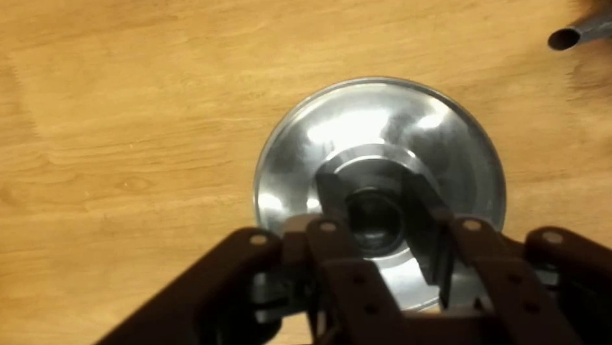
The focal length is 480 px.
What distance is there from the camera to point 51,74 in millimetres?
386

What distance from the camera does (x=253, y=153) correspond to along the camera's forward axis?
39.1 centimetres

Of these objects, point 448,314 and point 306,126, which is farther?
point 306,126

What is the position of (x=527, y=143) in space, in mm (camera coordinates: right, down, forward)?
(166, -22, 362)

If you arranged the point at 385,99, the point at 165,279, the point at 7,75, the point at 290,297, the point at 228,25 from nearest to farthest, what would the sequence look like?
the point at 290,297, the point at 385,99, the point at 228,25, the point at 7,75, the point at 165,279

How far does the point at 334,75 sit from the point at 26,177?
294mm

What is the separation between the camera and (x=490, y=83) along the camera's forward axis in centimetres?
34.9

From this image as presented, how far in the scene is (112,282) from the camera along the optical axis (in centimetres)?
45.8

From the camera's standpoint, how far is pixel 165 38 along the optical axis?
36.4 centimetres

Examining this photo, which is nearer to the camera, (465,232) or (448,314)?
(448,314)

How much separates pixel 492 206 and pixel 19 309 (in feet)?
1.620

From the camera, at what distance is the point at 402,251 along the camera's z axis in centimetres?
17.1

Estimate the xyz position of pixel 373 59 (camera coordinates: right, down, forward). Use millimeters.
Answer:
(50, -84, 352)

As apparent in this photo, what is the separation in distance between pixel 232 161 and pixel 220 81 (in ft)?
0.221

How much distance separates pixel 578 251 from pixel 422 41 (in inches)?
9.98

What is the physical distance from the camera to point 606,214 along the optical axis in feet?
1.232

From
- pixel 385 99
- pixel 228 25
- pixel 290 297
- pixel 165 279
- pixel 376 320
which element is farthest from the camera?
pixel 165 279

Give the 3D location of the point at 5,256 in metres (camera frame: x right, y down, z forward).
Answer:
(-0.295, 0.083, 0.462)

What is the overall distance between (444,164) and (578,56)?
0.760 feet

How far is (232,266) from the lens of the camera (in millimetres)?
108

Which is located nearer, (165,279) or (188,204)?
(188,204)

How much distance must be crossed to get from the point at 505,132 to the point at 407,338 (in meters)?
0.316

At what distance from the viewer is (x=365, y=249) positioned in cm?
16.4
